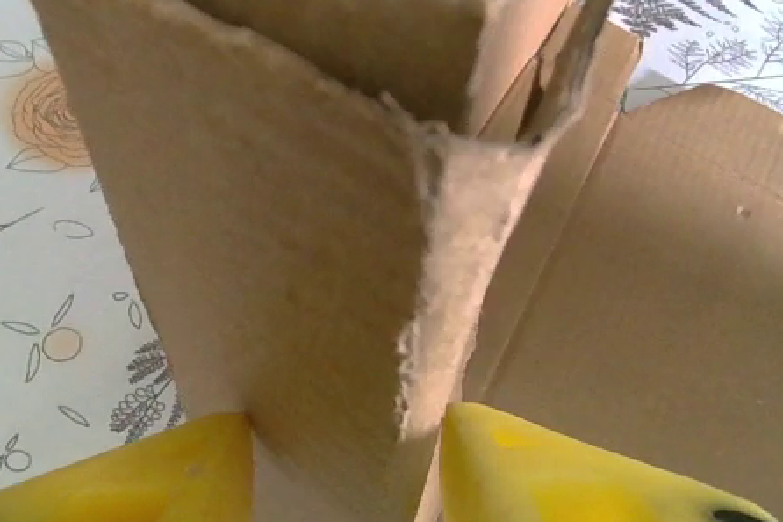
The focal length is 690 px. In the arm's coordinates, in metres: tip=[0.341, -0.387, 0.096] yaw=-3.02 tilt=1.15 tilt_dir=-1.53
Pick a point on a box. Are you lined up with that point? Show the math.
Box: at (295, 137)
Where the gripper would land, going straight down: (347, 441)
Offset right in the image ≈ -0.015 m
Offset up in the image ≈ 0.002 m
Image right, in the arm's axes = (cos(yaw), sin(yaw)) = (cos(-3.02), sin(-3.02)) = (-0.993, -0.121)
Image up, in the arm's axes = (-sin(yaw), cos(yaw)) = (0.121, -0.993)
Move = offset right · image right + offset up · image up = -0.015 · (-0.993, -0.121) + 0.002 · (0.121, -0.993) = (0.015, 0.000) m
New position = tip + move = (0.341, -0.387) + (0.015, 0.000) = (0.356, -0.387) m
Length of the move = √(0.015² + 0.000²) = 0.015 m
Lined up (within 0.02 m)? 0.015 < 0.02, so yes
